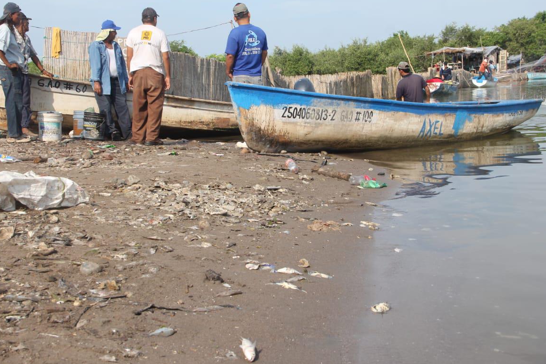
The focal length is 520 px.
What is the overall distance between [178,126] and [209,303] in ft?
22.4

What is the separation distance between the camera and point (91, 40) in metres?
8.70

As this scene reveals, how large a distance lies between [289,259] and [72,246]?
1362 millimetres

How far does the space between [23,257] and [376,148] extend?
265 inches

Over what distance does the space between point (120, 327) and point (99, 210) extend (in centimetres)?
174

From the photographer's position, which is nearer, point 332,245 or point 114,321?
point 114,321

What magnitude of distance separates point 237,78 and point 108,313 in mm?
5416

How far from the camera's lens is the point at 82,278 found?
2707mm

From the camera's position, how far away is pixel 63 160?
5969 mm

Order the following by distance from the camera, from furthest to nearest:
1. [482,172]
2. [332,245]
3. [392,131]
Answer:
1. [392,131]
2. [482,172]
3. [332,245]

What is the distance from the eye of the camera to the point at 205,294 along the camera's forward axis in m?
2.74

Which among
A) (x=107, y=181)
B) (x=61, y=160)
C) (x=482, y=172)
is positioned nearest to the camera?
(x=107, y=181)

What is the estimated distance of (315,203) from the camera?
16.3 ft

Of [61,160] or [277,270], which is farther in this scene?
[61,160]

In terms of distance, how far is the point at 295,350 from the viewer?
7.58ft

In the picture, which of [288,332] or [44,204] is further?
[44,204]

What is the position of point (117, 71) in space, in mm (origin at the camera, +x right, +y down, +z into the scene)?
(-2344, -1666, 7778)

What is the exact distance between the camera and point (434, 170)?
7214 mm

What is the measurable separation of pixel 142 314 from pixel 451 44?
5179 cm

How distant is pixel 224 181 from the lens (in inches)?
201

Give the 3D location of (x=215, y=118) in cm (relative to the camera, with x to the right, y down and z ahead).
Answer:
(-106, -117, 964)

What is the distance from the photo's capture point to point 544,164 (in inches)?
292

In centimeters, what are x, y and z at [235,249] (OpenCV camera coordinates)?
(-25, 45, 350)
